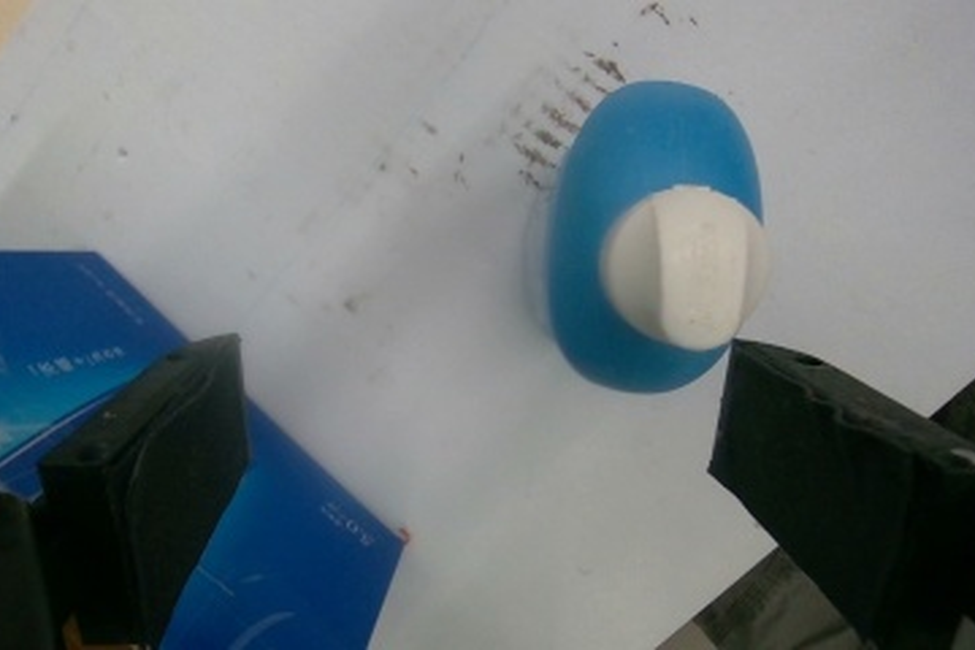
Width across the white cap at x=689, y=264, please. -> Around 31 mm.
